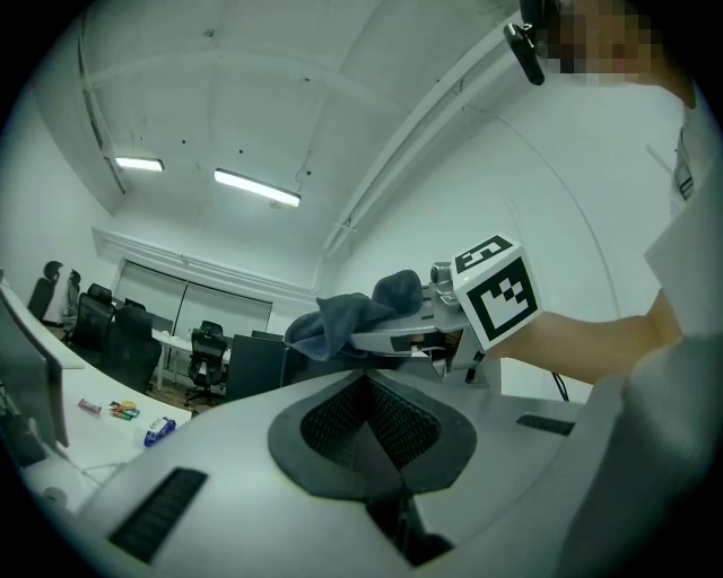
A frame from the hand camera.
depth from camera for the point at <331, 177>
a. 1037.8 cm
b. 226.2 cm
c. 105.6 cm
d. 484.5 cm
b
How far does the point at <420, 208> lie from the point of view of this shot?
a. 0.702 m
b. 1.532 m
b
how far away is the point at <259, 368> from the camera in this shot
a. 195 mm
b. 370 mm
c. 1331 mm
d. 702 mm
b
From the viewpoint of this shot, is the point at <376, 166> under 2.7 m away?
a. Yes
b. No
a
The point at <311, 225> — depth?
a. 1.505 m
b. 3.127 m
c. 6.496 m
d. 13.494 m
b
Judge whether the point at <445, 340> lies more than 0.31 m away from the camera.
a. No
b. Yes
a
